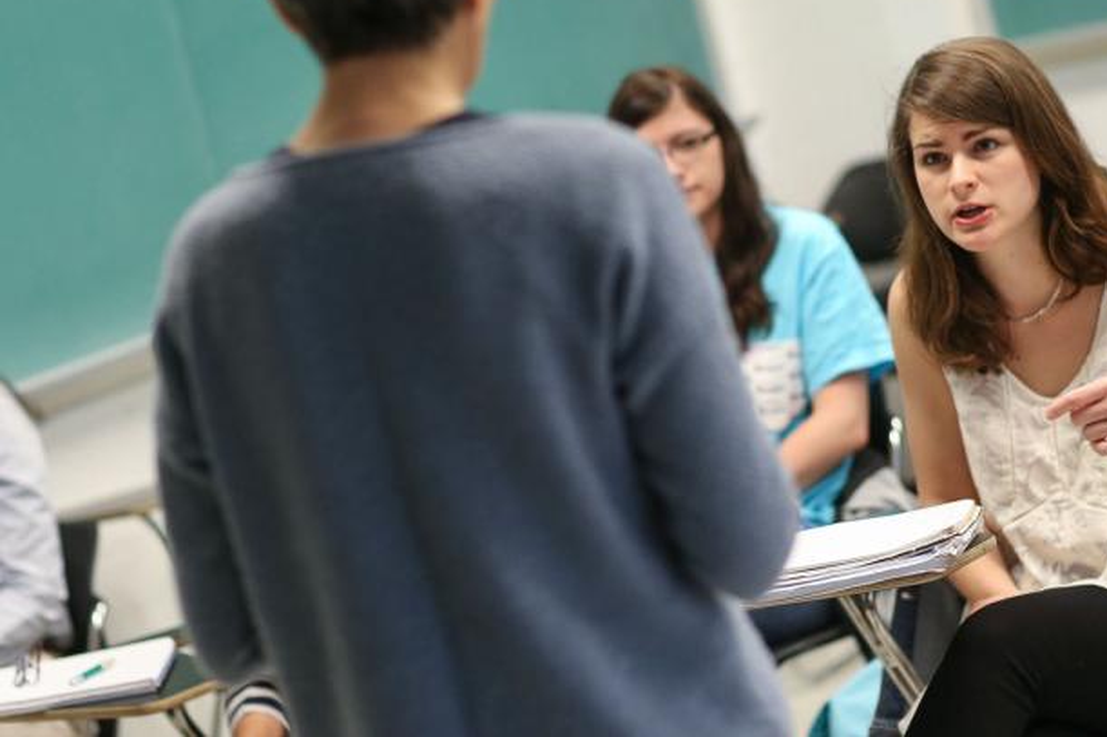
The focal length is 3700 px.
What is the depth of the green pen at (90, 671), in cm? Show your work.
Edges: (70, 683), (105, 662)
Physical span parallel to the image plane ≈ 5.4 cm
Apparent span = √((105 − 70)² + (683 − 662)²) = 41 px
Distance = focal length × physical span / apparent span = 3700 × 5.4 / 41 = 487.3 cm
